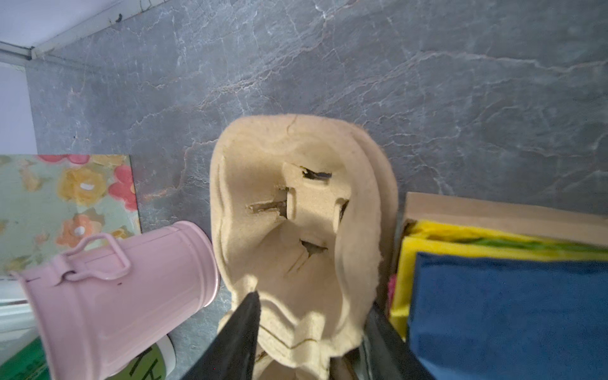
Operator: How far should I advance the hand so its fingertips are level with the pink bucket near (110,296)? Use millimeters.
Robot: Around 37mm to go.
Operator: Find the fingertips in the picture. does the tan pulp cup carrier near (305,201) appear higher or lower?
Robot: In the picture, the tan pulp cup carrier near (305,201) appears higher than the fingertips.
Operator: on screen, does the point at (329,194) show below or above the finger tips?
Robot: In the photo, the point at (329,194) is above the finger tips.
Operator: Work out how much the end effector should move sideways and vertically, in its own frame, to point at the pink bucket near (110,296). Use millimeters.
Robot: Shift 132mm to the left and 42mm down.
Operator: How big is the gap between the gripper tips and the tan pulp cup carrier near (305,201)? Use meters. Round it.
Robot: My estimate: 0.05m.
